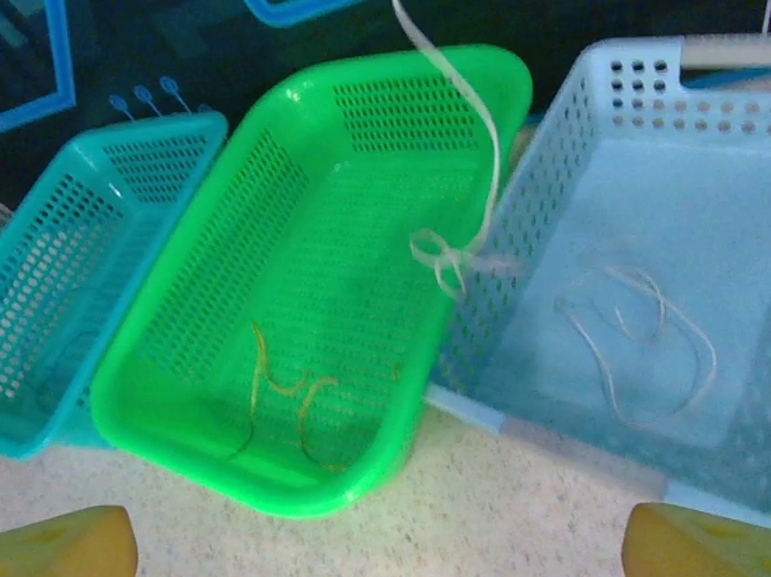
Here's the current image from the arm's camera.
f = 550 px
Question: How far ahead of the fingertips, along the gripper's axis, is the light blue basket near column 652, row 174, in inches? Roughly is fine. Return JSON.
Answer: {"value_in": 14}

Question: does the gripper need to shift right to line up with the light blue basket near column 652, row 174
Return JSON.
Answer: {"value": true}

